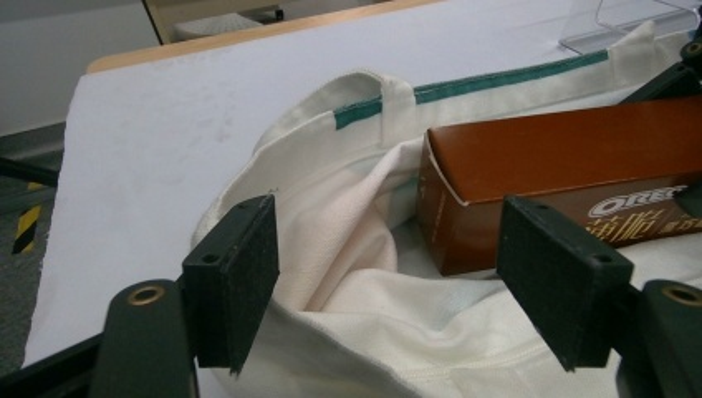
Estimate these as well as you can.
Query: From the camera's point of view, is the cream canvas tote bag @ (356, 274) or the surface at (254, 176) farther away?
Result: The cream canvas tote bag @ (356, 274) is further away.
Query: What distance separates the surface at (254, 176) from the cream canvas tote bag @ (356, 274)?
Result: About 0.065 metres apart.
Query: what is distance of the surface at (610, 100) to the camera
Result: It's roughly 0.225 metres from the lens.
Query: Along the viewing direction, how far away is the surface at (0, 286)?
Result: It's roughly 0.914 metres from the lens.
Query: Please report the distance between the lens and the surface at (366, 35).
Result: That's 0.424 metres.
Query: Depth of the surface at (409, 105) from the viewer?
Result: Roughly 0.191 metres.
